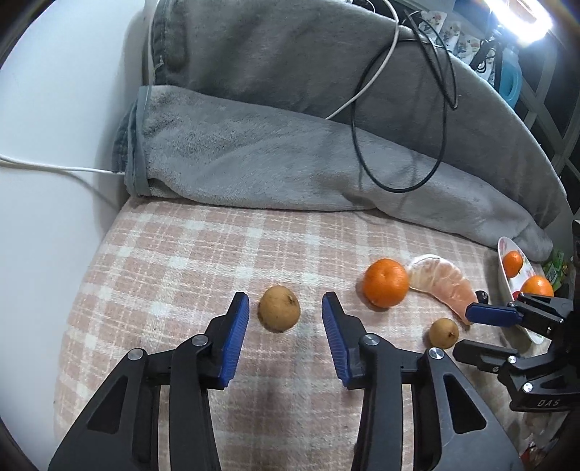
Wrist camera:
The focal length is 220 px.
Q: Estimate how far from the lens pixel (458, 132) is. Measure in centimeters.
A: That's 18.2 cm.
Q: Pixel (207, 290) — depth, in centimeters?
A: 14.4 cm from the camera.
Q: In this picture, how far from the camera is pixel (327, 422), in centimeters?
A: It's about 10.2 cm away.
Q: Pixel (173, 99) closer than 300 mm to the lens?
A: yes
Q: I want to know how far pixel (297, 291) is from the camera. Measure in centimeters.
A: Maybe 15.7 cm.
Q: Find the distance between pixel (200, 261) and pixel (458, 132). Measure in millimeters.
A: About 306 mm, straight-line.
